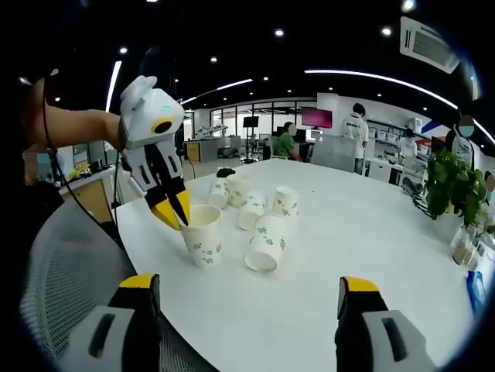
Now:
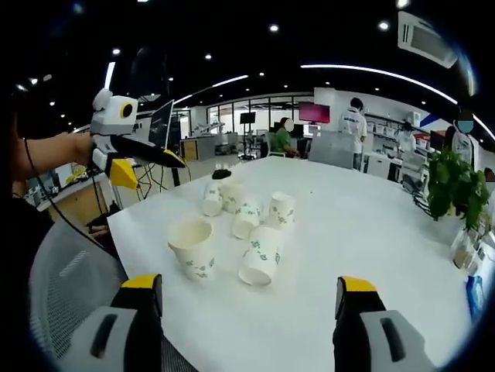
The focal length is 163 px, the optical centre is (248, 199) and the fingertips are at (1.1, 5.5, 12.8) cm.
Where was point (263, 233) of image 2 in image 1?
[268, 221]
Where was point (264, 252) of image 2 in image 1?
[270, 237]
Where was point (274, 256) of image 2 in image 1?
[280, 242]
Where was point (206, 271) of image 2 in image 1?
[213, 256]
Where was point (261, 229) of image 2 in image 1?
[266, 218]
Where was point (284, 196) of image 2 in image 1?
[288, 190]
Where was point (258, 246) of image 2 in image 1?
[265, 232]
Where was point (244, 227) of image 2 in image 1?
[249, 218]
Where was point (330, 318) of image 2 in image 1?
[332, 316]
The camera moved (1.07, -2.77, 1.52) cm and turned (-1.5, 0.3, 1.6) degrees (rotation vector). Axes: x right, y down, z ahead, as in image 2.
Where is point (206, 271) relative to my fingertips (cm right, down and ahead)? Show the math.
In image 1: (213, 256)
Lens distortion: too large to triangulate
Depth ≈ 24.1 cm
Right of the camera ≈ -6.7 cm
Down from the camera ≈ 11.7 cm
From the fingertips = (right, down, depth) - fingertips = (-6.7, 11.7, 24.1) - (1.1, 5.5, 12.8) = (-7.8, 6.2, 11.3) cm
Between the fingers? no
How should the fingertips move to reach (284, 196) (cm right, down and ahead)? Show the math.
In image 1: (288, 190)
Lens distortion: too large to triangulate
Depth ≈ 36.1 cm
Right of the camera = (x - centre x) × depth / focal length = (284 - 248) × 36.1 / 163 = 8.0 cm
Down from the camera = (y - centre y) × depth / focal length = (196 - 199) × 36.1 / 163 = -0.7 cm
From the fingertips = (right, down, depth) - fingertips = (8.0, -0.7, 36.1) - (1.1, 5.5, 12.8) = (6.9, -6.2, 23.3) cm
Between the fingers? no
